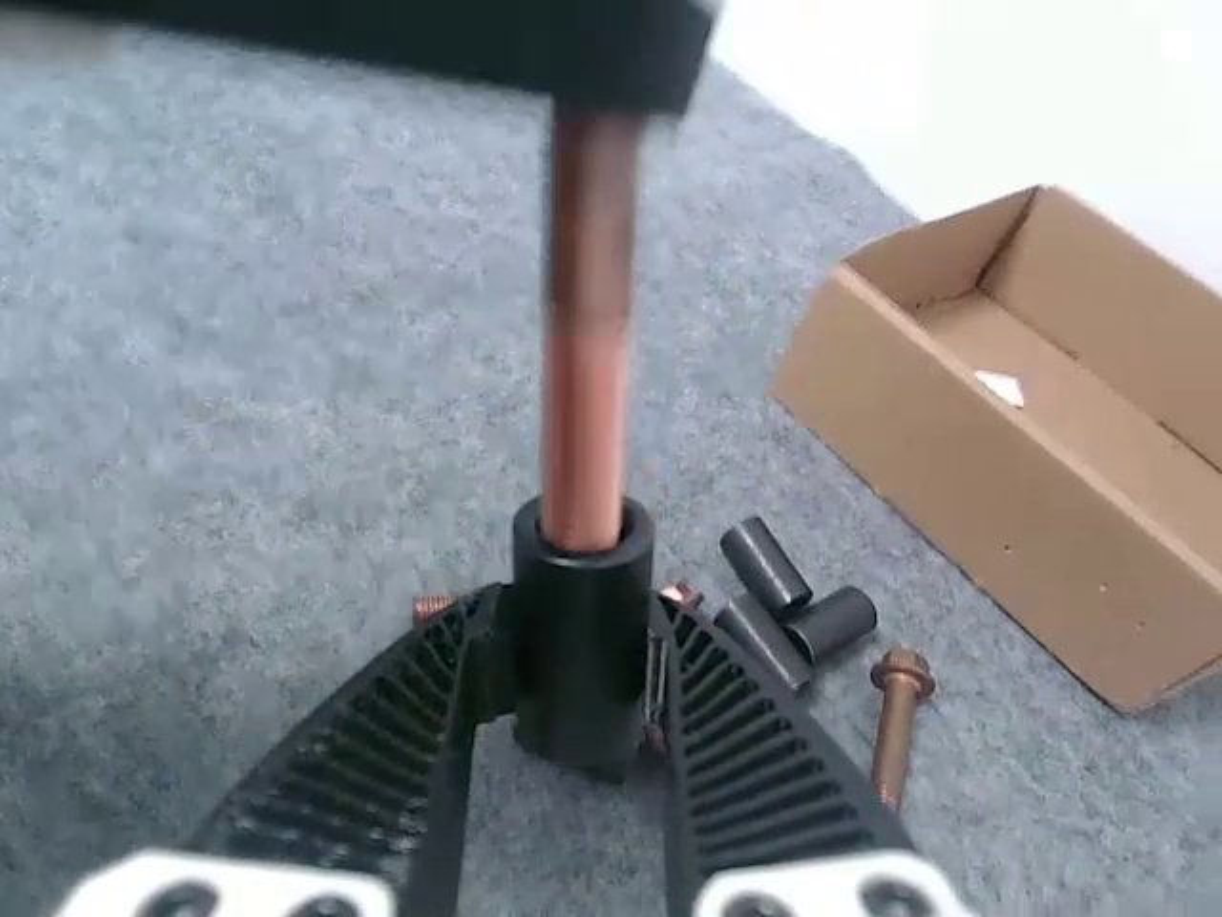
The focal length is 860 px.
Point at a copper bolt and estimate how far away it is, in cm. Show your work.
Location: (905, 682)
Endpoints: (903, 648), (903, 797)
Apparent size = 797 - 648 = 149 px
Physical size ≈ 4.7 cm
Distance from the camera = focal length × physical size / apparent size = 860 × 4.7 / 149 = 27.1 cm
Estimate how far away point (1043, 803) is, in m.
0.284
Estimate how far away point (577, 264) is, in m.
0.101
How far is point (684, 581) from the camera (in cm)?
29.8
